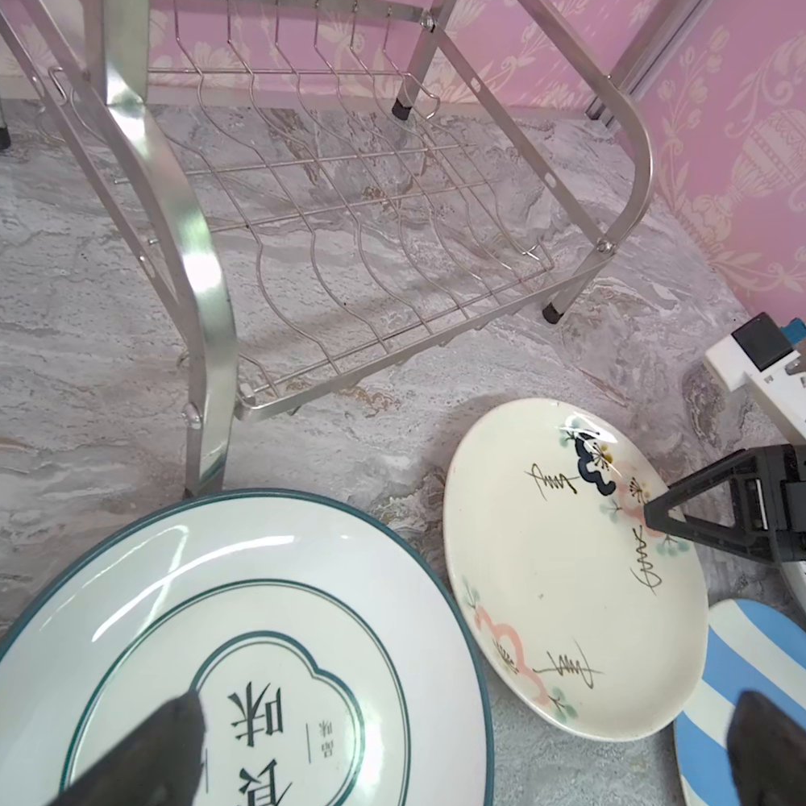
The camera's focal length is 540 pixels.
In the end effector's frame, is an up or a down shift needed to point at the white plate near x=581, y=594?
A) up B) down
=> B)
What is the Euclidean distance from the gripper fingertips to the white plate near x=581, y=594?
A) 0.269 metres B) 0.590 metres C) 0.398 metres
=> A)
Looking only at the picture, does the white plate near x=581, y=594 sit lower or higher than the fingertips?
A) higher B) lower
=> A)
